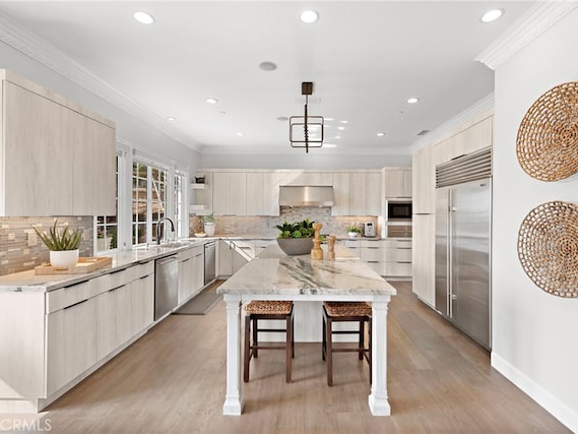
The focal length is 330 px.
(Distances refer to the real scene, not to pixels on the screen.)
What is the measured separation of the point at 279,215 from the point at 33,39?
5.01m

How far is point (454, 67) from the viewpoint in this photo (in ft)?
10.5

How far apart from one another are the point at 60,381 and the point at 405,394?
2.49 metres

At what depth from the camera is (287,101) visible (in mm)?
4199

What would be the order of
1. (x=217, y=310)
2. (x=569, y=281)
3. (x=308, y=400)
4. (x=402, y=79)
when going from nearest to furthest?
(x=569, y=281)
(x=308, y=400)
(x=402, y=79)
(x=217, y=310)

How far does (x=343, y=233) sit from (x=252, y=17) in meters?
5.35

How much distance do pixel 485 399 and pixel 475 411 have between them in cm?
20

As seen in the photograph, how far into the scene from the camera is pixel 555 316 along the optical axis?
215 centimetres

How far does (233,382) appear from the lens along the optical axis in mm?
2256

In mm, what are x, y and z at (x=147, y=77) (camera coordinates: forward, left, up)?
(3589, 1494, 1480)

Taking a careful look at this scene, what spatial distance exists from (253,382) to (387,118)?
403cm

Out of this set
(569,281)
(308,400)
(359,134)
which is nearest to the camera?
(569,281)

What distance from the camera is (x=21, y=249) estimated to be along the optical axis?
108 inches

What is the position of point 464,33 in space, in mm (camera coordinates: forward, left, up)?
(2585, -1404, 1467)

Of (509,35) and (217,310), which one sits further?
(217,310)

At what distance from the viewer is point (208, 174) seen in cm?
703

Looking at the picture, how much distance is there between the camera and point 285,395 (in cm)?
245

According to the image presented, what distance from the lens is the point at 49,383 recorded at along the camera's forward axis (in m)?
2.32

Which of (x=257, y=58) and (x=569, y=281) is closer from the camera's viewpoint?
(x=569, y=281)

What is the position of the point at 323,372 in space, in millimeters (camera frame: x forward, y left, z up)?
(2797, -296, -1316)

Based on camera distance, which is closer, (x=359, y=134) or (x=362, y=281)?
(x=362, y=281)

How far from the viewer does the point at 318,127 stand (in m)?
5.52

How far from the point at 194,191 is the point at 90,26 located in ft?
14.3
